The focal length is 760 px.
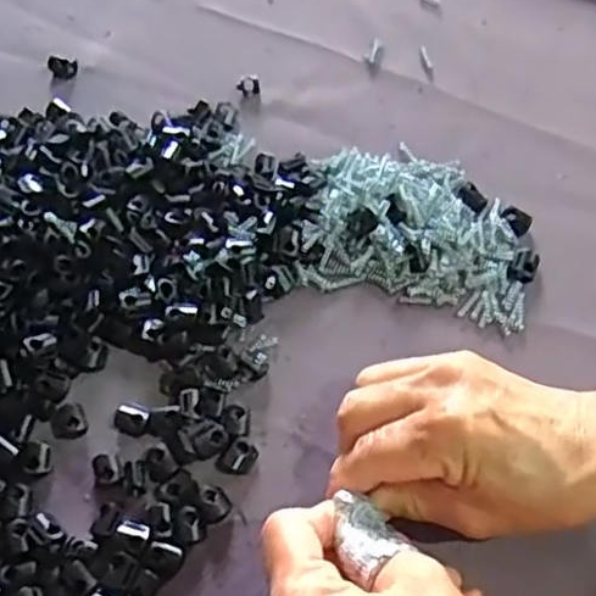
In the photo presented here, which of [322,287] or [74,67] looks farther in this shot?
[74,67]

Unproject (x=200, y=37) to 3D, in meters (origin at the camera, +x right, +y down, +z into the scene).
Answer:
(-0.057, -0.154, 0.459)

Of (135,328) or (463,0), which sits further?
(463,0)

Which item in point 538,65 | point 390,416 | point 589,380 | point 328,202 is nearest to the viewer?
point 390,416

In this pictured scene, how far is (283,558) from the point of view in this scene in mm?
265

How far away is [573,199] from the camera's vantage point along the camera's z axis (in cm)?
38.8

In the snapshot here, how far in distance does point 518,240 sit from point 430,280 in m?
0.05

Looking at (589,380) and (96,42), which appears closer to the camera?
(589,380)

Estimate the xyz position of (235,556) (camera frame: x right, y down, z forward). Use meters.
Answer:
(-0.026, 0.109, 0.318)

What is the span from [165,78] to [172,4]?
6.2 centimetres

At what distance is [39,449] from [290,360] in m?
0.12

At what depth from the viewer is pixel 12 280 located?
1.160 ft

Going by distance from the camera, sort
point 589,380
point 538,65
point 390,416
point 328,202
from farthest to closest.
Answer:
point 538,65, point 328,202, point 589,380, point 390,416

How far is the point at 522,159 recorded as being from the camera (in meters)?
0.40

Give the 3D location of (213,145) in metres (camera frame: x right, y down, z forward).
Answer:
(-0.044, -0.081, 0.412)

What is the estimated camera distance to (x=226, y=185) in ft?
1.30

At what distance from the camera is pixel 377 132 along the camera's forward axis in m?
0.41

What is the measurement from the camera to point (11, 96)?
1.448 feet

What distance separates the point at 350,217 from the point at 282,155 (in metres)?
0.06

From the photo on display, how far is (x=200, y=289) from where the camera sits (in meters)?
0.36

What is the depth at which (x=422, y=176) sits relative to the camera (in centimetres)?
38.8

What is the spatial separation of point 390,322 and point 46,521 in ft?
0.58

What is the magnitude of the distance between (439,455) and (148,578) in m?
0.14
